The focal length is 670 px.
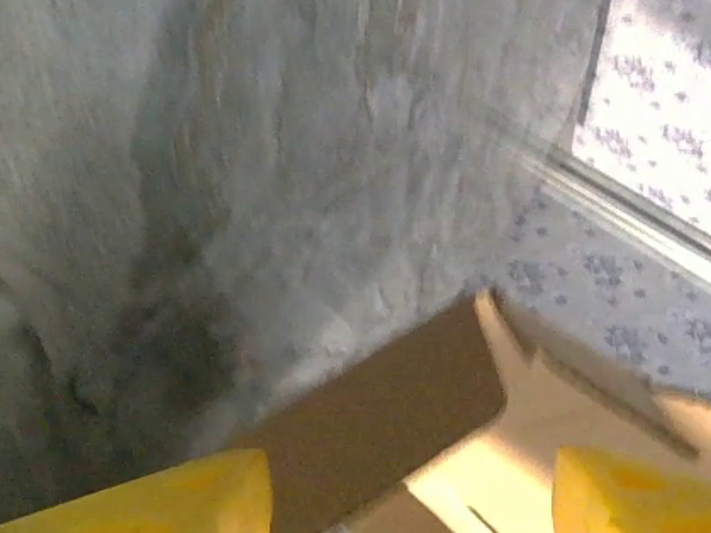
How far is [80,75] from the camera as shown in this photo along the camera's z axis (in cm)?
19.1

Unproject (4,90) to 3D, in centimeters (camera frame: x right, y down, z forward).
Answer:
(-9.2, -4.6, 17.7)

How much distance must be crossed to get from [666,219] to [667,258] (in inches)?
1.78

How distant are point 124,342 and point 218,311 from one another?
0.176ft

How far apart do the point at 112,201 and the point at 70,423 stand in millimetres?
110

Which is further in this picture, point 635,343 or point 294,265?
point 635,343

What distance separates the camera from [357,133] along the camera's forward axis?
33.0cm

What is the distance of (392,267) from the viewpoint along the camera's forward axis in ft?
1.57

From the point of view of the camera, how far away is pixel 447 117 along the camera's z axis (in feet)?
1.32

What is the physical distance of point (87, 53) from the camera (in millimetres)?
188

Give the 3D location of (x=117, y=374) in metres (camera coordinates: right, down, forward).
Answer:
(-0.101, 0.046, 0.293)

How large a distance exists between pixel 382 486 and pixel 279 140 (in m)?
0.18

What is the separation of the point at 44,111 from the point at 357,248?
0.24 metres

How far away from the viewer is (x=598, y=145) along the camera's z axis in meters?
0.71

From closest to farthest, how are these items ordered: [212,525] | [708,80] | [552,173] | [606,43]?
1. [212,525]
2. [708,80]
3. [606,43]
4. [552,173]

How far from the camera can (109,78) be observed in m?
0.20

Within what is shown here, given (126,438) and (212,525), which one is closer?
(212,525)

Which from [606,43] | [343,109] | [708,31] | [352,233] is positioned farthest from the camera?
[606,43]

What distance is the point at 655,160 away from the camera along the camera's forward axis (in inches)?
26.05

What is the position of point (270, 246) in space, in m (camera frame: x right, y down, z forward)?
(-0.041, -0.010, 0.329)

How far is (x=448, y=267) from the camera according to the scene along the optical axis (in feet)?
1.94

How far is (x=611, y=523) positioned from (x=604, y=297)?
710mm

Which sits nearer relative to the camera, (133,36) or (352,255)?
(133,36)
